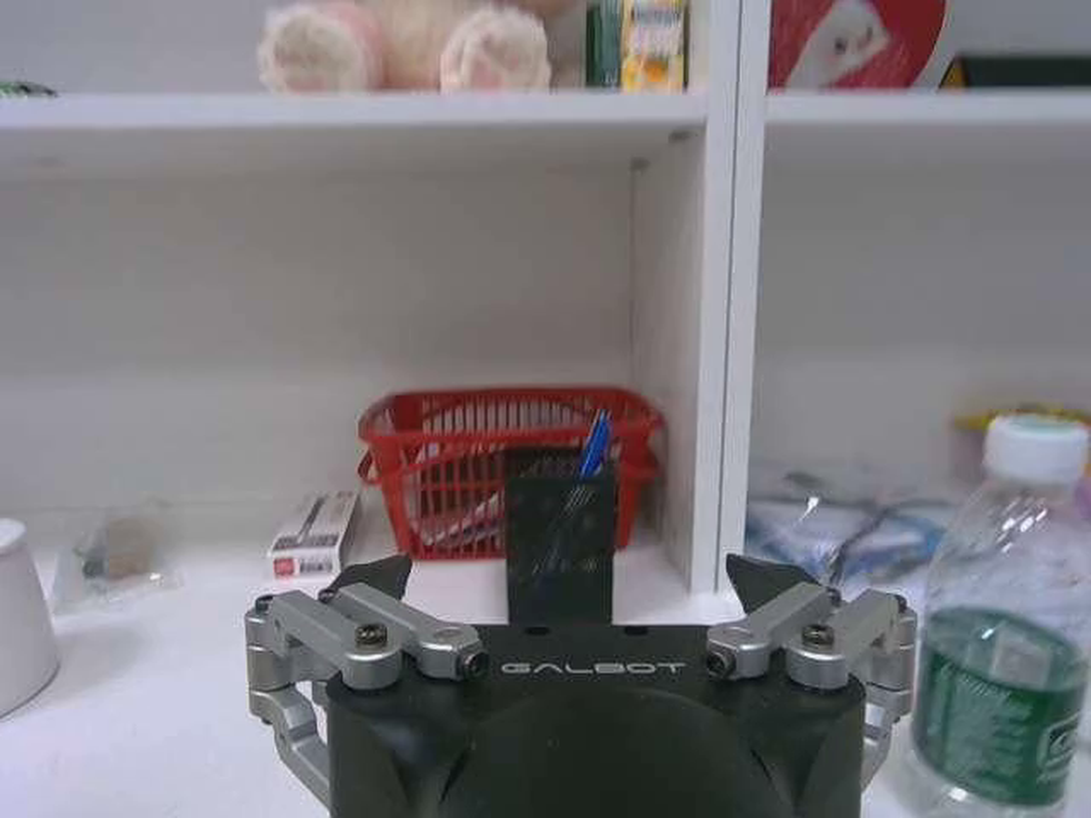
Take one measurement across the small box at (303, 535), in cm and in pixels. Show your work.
Actual span ≈ 6.4 cm
Edges: (277, 535), (352, 535)
Apparent span = 352 - 277 = 75 px
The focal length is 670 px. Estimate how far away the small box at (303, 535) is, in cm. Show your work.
Depth = focal length · actual span / apparent span = 670 · 6.4 / 75 = 57.2 cm
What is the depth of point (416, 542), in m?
0.551
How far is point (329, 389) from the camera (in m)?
0.679
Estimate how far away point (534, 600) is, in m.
0.444
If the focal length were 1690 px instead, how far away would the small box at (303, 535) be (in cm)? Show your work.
Depth = focal length · actual span / apparent span = 1690 · 6.4 / 75 = 144.2 cm
